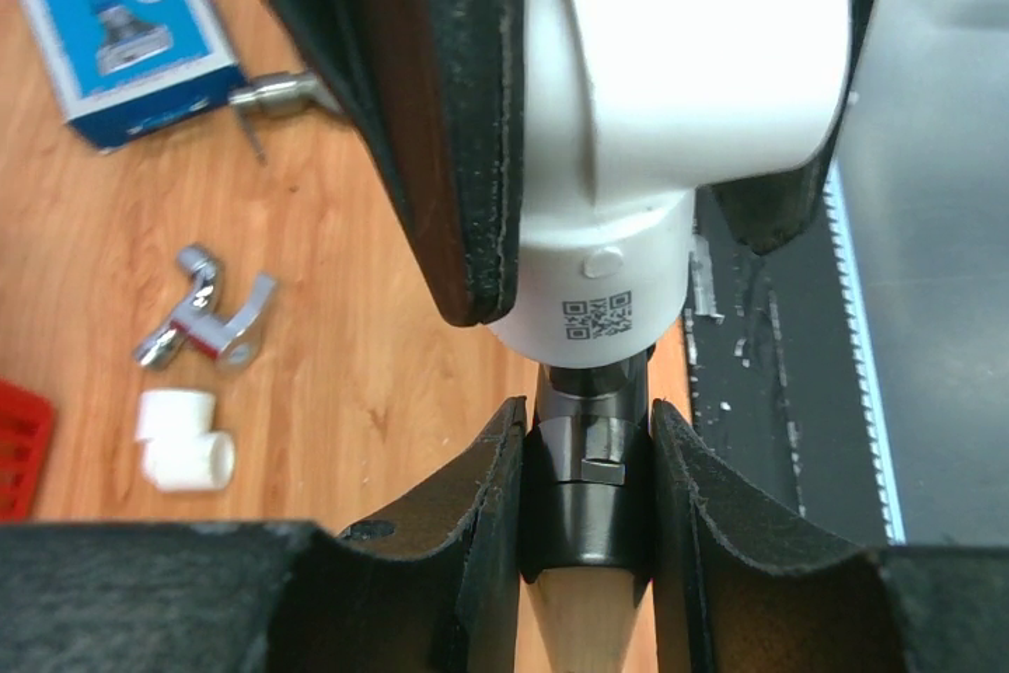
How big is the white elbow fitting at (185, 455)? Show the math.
Actual size ≈ 5.8 cm
Opposite edges: (185, 390), (185, 491)
Size in pixels = 491 − 390 = 101 px
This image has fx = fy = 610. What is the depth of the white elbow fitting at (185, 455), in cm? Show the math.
Distance = focal length × actual size / size in pixels = 610 × 5.8 / 101 = 35.0 cm
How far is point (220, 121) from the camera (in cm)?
44.1
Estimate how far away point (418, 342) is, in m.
0.41
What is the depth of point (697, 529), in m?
0.08
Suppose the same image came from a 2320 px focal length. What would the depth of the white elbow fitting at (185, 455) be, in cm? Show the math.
Distance = focal length × actual size / size in pixels = 2320 × 5.8 / 101 = 133.2 cm
